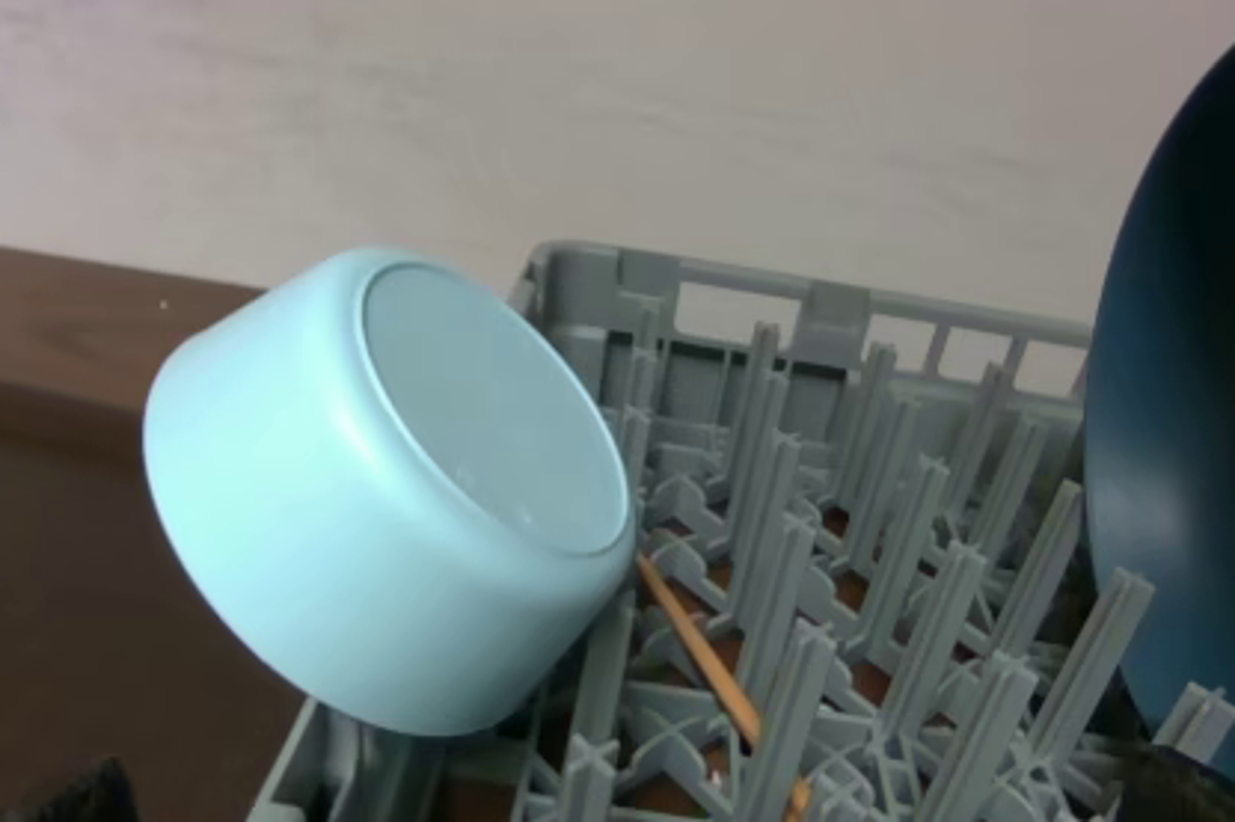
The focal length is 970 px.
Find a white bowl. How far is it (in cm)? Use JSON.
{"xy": [399, 494], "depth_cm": 17.9}
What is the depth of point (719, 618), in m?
0.376
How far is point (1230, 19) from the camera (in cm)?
50.1
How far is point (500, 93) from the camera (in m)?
0.544
